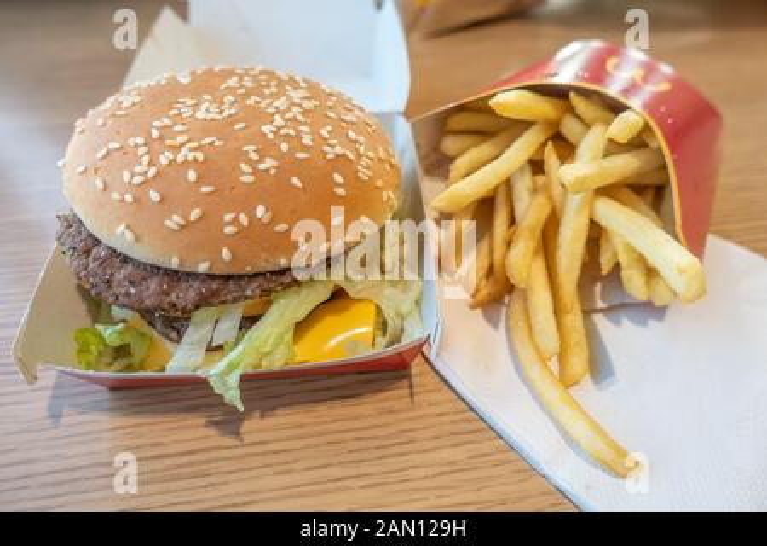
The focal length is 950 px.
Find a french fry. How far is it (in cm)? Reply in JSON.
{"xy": [536, 270], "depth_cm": 29.6}
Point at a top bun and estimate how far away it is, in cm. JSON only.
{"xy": [227, 168], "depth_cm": 27.7}
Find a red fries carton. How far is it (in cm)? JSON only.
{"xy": [634, 92], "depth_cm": 31.0}
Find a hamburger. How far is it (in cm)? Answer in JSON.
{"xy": [227, 226], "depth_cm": 27.1}
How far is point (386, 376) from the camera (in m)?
0.290
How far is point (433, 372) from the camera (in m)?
0.292
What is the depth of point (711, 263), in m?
0.329
